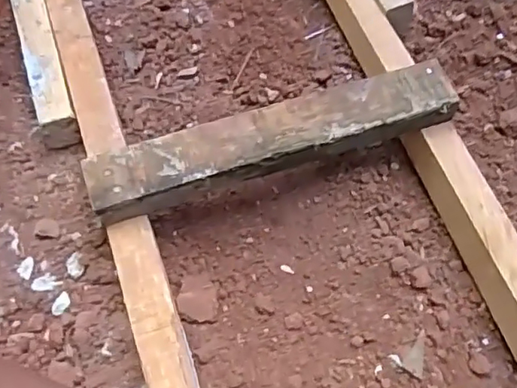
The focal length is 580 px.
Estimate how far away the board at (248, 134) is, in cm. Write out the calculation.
Edge pixels: (88, 193), (453, 85)
True size ≈ 38.5 cm
Size in the image = √((453 − 88)² + (193 − 85)²) = 381 px
Distance from the camera = focal length × true size ÷ size in the image = 580 × 38.5 ÷ 381 = 58.6 cm
